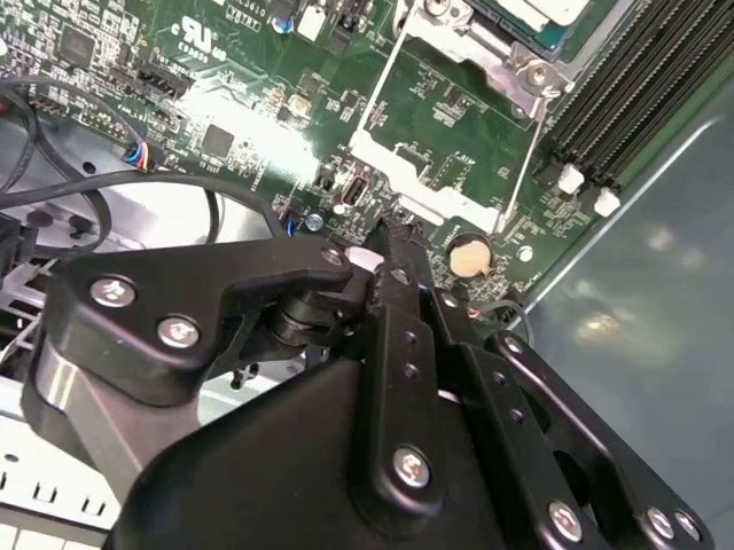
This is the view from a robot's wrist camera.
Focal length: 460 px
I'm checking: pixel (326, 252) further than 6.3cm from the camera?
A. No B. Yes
B
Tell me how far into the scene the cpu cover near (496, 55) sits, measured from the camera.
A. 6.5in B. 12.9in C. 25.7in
A
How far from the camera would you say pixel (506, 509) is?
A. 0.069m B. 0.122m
A
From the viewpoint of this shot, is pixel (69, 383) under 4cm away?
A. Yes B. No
B
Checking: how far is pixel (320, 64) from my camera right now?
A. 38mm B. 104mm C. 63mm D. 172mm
D
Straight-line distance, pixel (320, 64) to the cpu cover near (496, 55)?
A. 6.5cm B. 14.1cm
A
